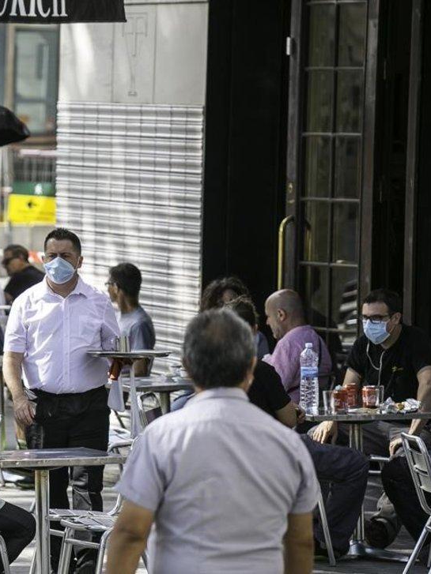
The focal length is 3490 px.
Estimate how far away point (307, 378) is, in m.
19.094
